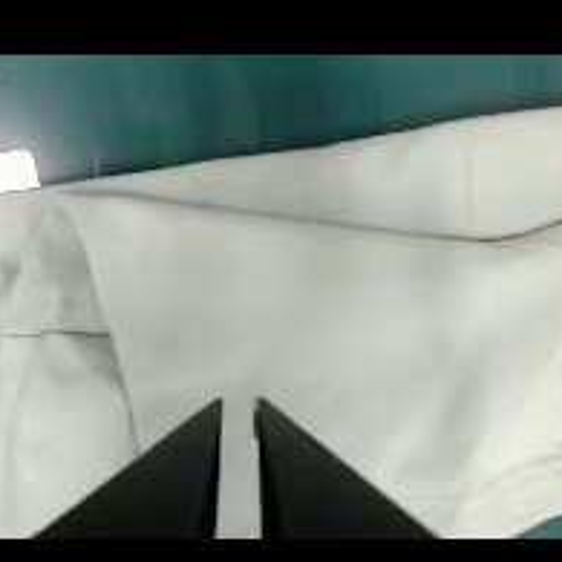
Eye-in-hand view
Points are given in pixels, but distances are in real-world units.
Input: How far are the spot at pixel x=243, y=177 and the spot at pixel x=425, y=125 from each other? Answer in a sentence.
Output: Between the spot at pixel x=243, y=177 and the spot at pixel x=425, y=125, the distance is 7.1 centimetres.
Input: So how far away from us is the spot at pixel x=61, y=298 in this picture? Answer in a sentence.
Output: The depth of the spot at pixel x=61, y=298 is 23.8 centimetres.
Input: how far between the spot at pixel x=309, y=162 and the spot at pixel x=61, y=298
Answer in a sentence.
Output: The real-world distance between the spot at pixel x=309, y=162 and the spot at pixel x=61, y=298 is approximately 10.0 centimetres.
